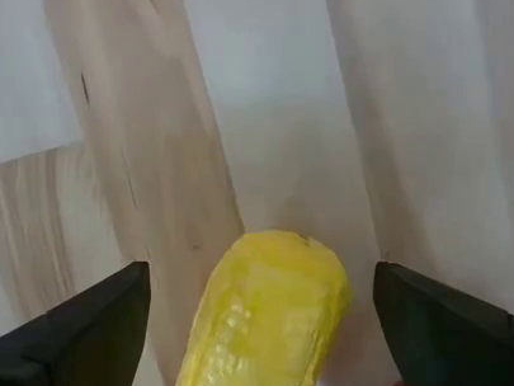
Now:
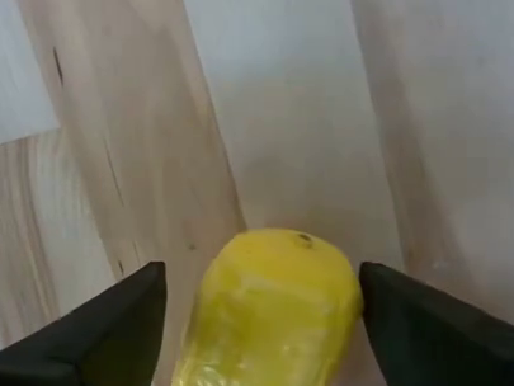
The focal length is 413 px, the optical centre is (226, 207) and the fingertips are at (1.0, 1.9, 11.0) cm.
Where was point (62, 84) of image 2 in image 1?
[88, 104]
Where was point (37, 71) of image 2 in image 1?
[66, 93]
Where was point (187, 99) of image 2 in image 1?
[195, 119]
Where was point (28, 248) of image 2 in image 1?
[52, 245]
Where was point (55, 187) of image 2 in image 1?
[78, 192]
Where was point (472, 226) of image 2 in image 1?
[441, 228]
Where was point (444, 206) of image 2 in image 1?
[417, 211]
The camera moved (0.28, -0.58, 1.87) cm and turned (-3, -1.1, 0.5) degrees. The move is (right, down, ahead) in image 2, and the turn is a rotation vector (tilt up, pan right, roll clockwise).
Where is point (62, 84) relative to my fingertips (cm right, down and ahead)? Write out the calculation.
Match in image 1: (88, 104)
Lens distortion: small
Corrected for the turn = (88, 104) rotated by (3, 1.1, -0.5) degrees = (94, 83)
Disparity in x = 94 - 62 = 32 px
Pixels from centre = 94 - 226 = -132 px
Depth = (focal length * move right - pixels from centre * move ahead) / disparity = (413 * 0.28 - (-132) * 1.87) / 32 = (115.64 - (-246.84)) / 32 = 362.48 / 32 = 11.3 cm
Right of the camera = (x - centre x) * depth / focal length = (62 - 226) * 11.3 / 413 = -4.5 cm
Down from the camera = (y - centre y) * depth / focal length = (84 - 207) * 11.3 / 413 = -3.4 cm
Offset = (right, down, depth) - fingertips = (-4.5, -3.4, 11.3) - (1.0, 1.9, 11.0) = (-5.5, -5.3, 0.3) cm
Is that point where the fingertips would close? no
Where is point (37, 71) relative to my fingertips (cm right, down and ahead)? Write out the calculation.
Match in image 1: (66, 93)
Lens distortion: small
Corrected for the turn = (66, 93) rotated by (3, 1.1, -0.5) degrees = (72, 72)
Disparity in x = 72 - 37 = 35 px
Pixels from centre = 72 - 226 = -154 px
Depth = (focal length * move right - pixels from centre * move ahead) / disparity = (413 * 0.28 - (-154) * 1.87) / 35 = (115.64 - (-287.98)) / 35 = 403.62 / 35 = 11.5 cm
Right of the camera = (x - centre x) * depth / focal length = (37 - 226) * 11.5 / 413 = -5.3 cm
Down from the camera = (y - centre y) * depth / focal length = (71 - 207) * 11.5 / 413 = -3.8 cm
Offset = (right, down, depth) - fingertips = (-5.3, -3.8, 11.5) - (1.0, 1.9, 11.0) = (-6.3, -5.7, 0.5) cm
Is that point where the fingertips would close? no
